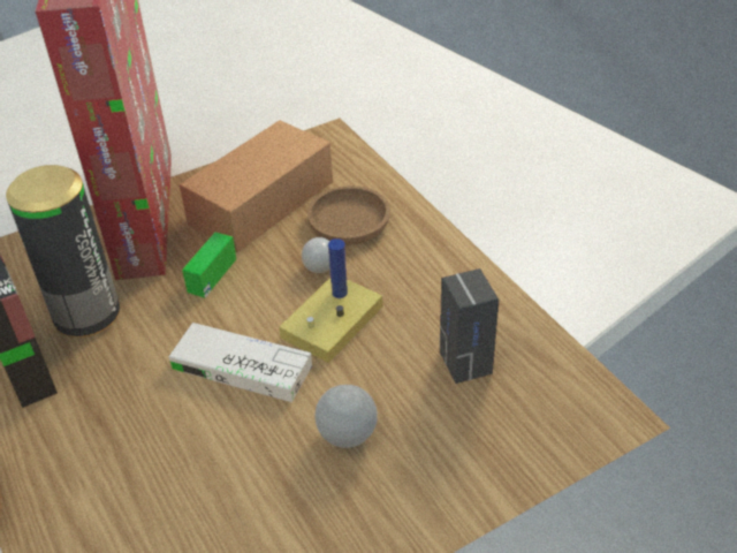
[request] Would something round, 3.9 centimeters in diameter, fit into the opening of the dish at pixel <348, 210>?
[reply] yes
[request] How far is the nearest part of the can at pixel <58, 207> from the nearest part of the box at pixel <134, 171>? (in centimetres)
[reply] 1.7
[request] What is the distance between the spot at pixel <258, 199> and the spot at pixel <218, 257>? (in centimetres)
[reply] 6.5
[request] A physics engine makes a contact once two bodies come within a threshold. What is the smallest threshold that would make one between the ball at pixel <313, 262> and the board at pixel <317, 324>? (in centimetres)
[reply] 1.0
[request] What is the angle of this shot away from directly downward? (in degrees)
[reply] 47
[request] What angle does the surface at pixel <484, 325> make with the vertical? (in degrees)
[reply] 0
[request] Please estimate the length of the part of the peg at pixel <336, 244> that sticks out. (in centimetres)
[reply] 5.1
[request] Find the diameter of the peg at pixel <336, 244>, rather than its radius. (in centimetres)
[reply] 1.3
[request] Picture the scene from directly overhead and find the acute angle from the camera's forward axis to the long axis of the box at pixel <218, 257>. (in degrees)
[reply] 26
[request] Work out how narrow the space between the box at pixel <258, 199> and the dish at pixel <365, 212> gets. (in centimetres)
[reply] 1.5
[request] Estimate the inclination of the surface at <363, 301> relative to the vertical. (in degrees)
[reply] 90
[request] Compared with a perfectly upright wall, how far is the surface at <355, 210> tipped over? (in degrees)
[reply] 90
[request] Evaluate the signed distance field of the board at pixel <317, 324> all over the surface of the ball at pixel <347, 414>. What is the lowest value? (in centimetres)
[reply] 4.9
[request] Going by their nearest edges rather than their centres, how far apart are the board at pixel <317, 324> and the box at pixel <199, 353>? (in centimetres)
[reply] 0.9
